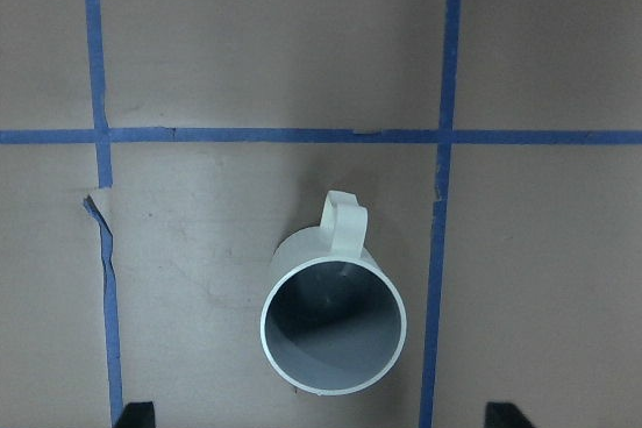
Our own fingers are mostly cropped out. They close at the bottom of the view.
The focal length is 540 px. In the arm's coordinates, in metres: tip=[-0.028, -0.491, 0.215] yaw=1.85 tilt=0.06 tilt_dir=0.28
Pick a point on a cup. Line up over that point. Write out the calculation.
Cup: at (334, 323)
Where the gripper would land: (293, 246)
Error right in the picture ≈ 0.029 m
Error up in the picture ≈ -0.056 m
Picture right, in the arm's axes = (cos(yaw), sin(yaw)) = (cos(1.85), sin(1.85)) = (-0.276, 0.961)
Picture up, in the arm's axes = (-sin(yaw), cos(yaw)) = (-0.961, -0.276)
Move = error right * picture right + error up * picture up = 0.029 * (-0.276, 0.961) + (-0.056) * (-0.961, -0.276) = (0.046, 0.043) m
Goal = tip + move = (-0.028, -0.491) + (0.046, 0.043) = (0.018, -0.448) m
Distance to move = sqrt(0.046^2 + 0.043^2) = 0.063 m
Lined up to begin with (within 0.02 m)? 0.063 >= 0.02, so no
